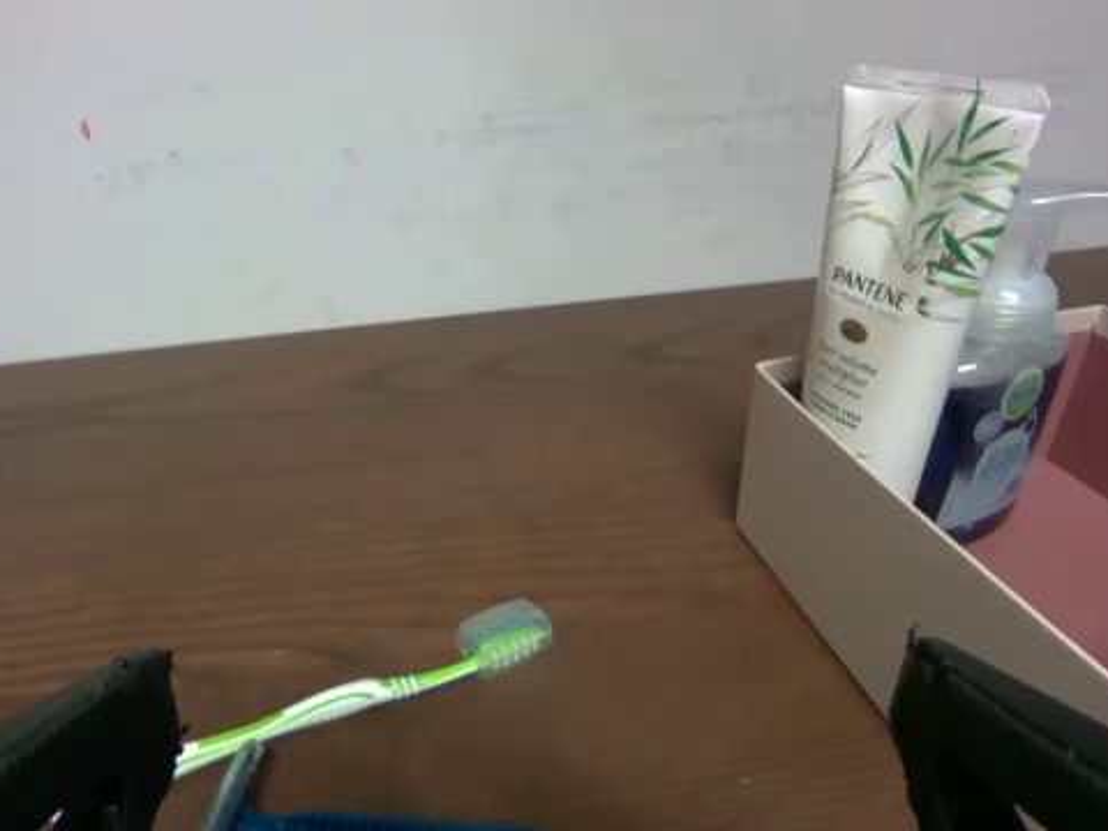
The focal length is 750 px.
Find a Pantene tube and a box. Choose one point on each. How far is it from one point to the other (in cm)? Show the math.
Pantene tube: at (938, 130), depth: about 23.8 cm
Box: at (1097, 596), depth: about 32.8 cm
Gap across the image: about 21.0 cm
Depth gap = 32.8 - 23.8 = 9.0 cm
Total distance = sqrt(gap across the image^2 + depth gap^2) = sqrt(21.0^2 + 9.0^2) = 22.8 cm
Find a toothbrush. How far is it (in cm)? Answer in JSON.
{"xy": [506, 633], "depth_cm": 31.8}
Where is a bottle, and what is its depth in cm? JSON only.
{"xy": [1009, 368], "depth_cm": 30.1}
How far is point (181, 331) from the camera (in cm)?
59.9
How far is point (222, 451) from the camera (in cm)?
46.7
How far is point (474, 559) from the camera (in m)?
0.373
